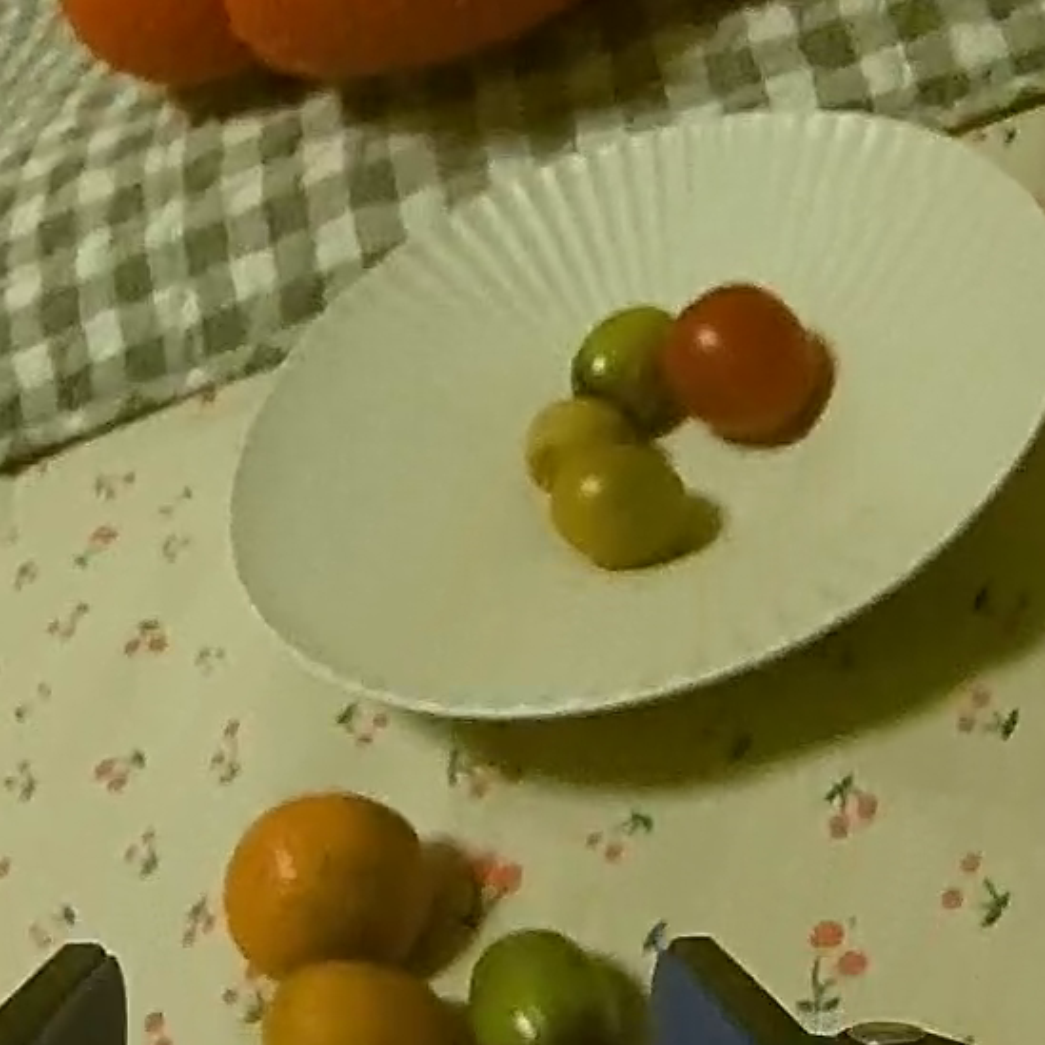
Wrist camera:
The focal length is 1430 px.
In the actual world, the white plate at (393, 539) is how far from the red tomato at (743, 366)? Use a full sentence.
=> A straight line from the white plate at (393, 539) to the red tomato at (743, 366) would be 9.4 centimeters long.
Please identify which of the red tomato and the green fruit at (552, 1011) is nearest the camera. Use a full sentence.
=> Between the red tomato and the green fruit at (552, 1011), the one more in the foreground is the green fruit.
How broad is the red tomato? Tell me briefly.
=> The red tomato is roughly 4.0 centimeters across.
